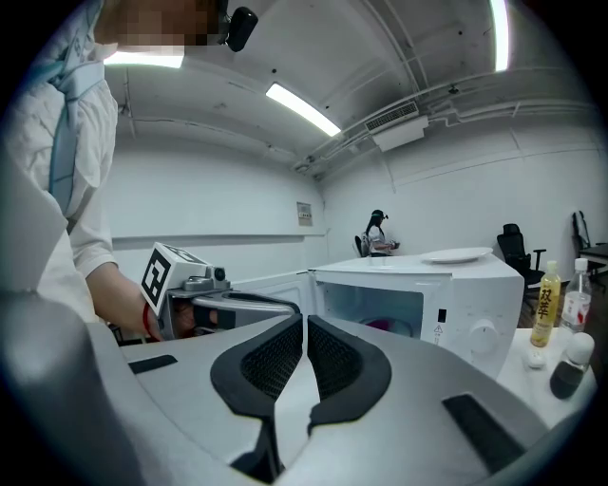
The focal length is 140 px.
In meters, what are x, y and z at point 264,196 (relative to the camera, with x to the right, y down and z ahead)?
(-0.764, -0.903, 2.672)

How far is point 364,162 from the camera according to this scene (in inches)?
111.38

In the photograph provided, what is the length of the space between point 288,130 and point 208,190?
1.801 metres

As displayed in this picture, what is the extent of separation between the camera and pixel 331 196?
3.526 meters

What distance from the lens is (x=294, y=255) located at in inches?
120.92

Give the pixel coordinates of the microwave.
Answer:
[456, 294]

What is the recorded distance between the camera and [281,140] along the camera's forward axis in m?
2.442

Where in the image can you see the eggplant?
[384, 326]

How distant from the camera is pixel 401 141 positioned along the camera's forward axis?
6.627 ft

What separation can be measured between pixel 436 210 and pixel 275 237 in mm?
3035

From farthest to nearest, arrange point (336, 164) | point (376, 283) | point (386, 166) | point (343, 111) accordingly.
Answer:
point (336, 164) → point (386, 166) → point (343, 111) → point (376, 283)

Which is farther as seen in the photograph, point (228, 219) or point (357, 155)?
point (357, 155)

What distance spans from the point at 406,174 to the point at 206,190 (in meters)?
3.568

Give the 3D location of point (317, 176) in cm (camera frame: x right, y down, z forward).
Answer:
(37.1, -180.2, 363.0)

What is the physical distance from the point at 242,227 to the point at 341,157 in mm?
2775

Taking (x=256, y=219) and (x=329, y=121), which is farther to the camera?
(x=256, y=219)

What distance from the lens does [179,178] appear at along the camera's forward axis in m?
1.693

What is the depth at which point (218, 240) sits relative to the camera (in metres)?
2.132

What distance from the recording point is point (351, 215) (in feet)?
10.410
